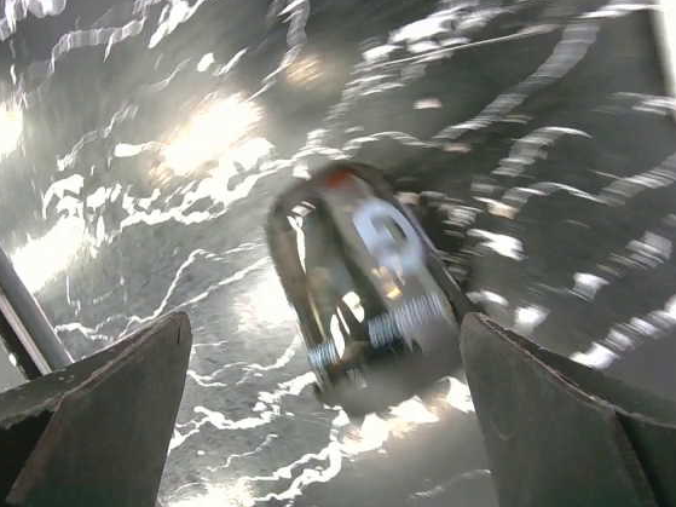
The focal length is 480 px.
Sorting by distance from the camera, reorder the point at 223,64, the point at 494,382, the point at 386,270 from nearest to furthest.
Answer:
the point at 494,382 → the point at 386,270 → the point at 223,64

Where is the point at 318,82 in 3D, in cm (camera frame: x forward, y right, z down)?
(25.8, -1.1, -9.3)

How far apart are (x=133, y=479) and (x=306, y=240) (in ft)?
0.389

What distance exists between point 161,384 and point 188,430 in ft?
0.724

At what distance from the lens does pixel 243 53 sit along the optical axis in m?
0.264

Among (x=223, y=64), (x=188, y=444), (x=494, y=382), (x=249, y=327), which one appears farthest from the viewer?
(x=188, y=444)

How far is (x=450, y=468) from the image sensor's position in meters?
0.281

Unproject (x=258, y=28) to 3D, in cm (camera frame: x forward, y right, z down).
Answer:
(26.0, -4.4, -12.3)

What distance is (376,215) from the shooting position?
7.98 inches

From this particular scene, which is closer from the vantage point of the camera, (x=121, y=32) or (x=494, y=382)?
(x=494, y=382)

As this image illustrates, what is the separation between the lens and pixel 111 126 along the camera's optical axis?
28.9cm

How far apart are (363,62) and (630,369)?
0.706ft

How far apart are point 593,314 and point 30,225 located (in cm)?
35.2

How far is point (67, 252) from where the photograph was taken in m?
0.313

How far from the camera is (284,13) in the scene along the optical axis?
25.6cm

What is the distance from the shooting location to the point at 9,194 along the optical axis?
314 millimetres

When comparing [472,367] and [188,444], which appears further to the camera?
[188,444]

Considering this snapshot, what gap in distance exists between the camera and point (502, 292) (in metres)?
0.257

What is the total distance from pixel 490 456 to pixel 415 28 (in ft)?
0.678

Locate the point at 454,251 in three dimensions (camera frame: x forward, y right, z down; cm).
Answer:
(25.9, 6.3, -0.1)

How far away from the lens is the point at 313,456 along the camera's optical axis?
0.299 m

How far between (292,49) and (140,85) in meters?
0.096

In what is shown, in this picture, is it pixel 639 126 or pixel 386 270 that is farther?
pixel 639 126
